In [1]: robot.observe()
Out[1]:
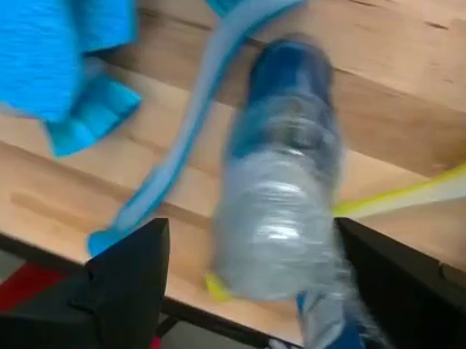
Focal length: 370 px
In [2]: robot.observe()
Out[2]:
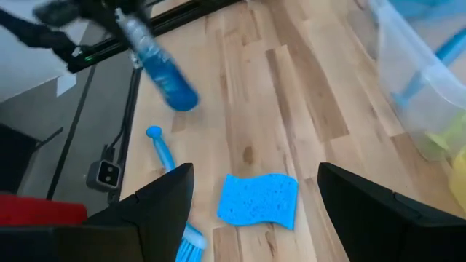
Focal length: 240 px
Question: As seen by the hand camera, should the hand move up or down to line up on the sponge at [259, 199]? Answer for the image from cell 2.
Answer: Pointing the TCP at the sponge at [259, 199] means moving it in the image down.

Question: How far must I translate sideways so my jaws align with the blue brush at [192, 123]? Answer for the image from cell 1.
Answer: Relative to the jaws, the side-to-side position of the blue brush at [192, 123] is 3.0 centimetres to the left.

